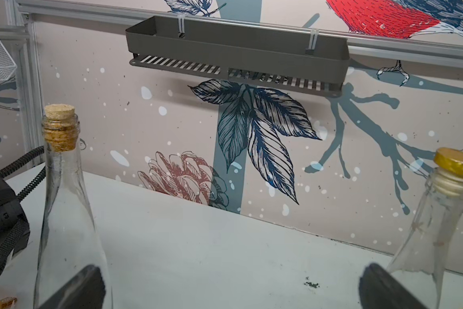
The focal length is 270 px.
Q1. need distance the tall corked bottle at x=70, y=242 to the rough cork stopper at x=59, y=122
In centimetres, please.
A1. It's about 11.0 cm.

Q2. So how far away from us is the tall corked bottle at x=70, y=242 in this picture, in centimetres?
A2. 25.5 cm, roughly.

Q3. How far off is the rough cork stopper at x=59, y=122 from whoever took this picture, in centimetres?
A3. Depth: 22.7 cm.

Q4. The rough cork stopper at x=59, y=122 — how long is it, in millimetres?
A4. Probably 38 mm.

